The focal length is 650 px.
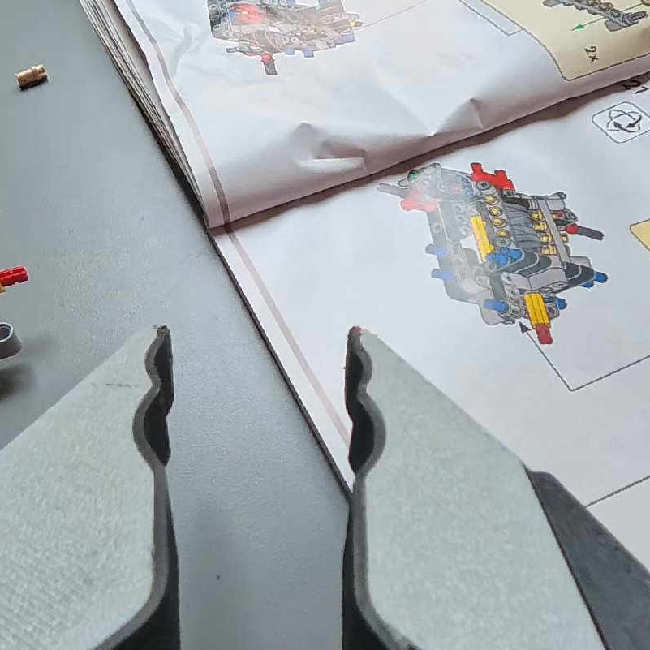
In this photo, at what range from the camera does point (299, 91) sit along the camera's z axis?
0.247m

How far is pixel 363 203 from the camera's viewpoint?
22.9cm

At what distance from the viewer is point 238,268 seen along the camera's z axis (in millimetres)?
213

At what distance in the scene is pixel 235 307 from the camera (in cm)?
20.9

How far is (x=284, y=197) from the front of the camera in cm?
22.5

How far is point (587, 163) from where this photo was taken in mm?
238

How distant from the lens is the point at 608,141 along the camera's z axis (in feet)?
0.800

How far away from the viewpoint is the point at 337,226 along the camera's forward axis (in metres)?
0.223

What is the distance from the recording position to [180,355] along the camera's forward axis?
19.8cm
